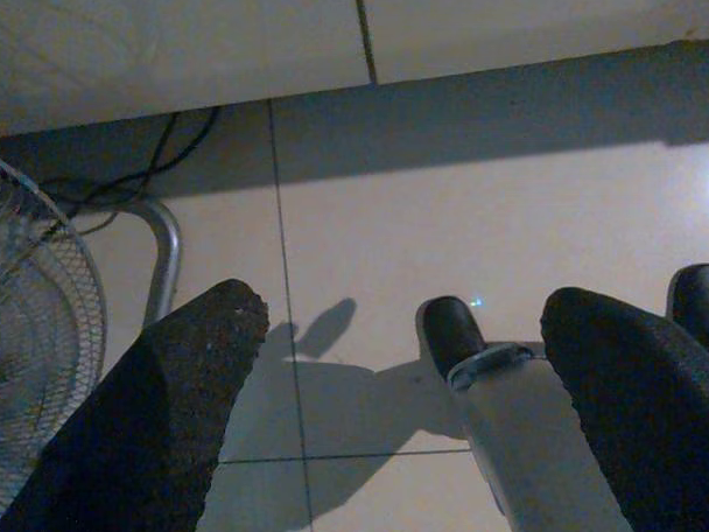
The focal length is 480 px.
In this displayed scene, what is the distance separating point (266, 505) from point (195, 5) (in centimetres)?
61.5

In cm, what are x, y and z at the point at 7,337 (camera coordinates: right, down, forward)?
(-34.9, 7.2, 47.8)

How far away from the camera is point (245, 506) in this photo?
0.668m

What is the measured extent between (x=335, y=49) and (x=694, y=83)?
449 mm

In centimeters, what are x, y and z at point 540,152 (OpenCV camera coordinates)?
(23.7, -14.5, 60.5)

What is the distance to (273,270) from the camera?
654mm

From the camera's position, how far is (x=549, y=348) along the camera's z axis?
0.332 feet

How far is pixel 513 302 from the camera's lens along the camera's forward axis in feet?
2.001

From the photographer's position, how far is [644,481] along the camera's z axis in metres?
0.069

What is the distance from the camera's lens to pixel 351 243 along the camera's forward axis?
0.638 metres

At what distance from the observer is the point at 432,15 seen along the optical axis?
43.1 centimetres

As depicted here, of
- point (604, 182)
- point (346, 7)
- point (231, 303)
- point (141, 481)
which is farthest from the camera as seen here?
point (604, 182)

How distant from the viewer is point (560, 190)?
0.602 meters

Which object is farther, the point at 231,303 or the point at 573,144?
the point at 573,144

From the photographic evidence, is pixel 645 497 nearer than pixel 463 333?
Yes

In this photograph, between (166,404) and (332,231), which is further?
(332,231)

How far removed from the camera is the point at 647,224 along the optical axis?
0.588 meters

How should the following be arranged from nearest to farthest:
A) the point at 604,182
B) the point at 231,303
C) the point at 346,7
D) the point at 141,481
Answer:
1. the point at 141,481
2. the point at 231,303
3. the point at 346,7
4. the point at 604,182

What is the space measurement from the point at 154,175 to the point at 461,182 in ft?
1.378

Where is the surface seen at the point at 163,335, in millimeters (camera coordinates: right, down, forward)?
(-31, 11, 76)

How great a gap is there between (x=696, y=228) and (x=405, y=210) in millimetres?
360

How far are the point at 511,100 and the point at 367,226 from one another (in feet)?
0.804

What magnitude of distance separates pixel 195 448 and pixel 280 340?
593 mm
